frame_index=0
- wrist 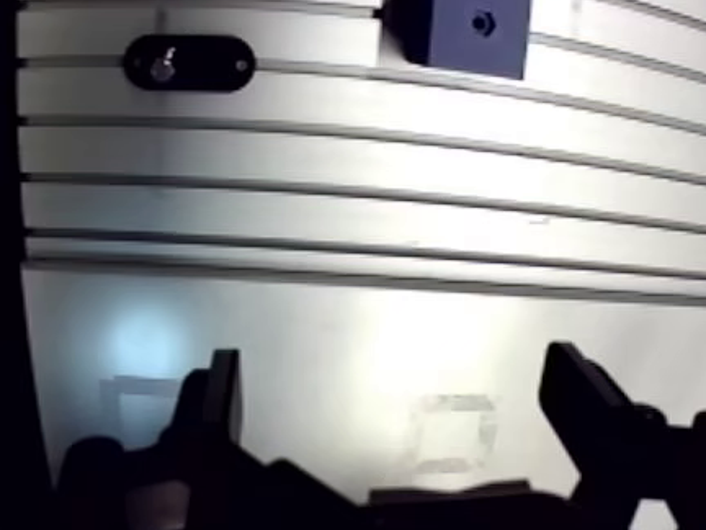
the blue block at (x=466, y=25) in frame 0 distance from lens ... 417 mm
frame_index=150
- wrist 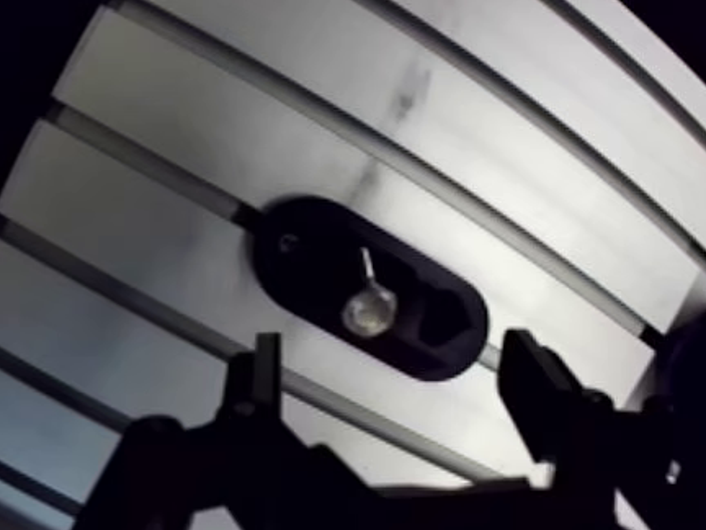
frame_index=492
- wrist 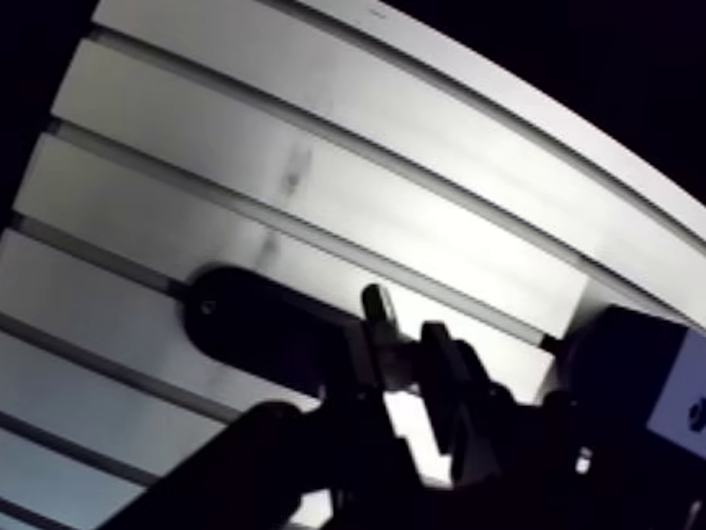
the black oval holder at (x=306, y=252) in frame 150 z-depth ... 235 mm
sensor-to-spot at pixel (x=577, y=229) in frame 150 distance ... 269 mm
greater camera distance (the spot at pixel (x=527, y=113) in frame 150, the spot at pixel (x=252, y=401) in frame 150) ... the spot at pixel (x=527, y=113) in frame 150
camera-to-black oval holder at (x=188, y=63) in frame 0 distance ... 453 mm
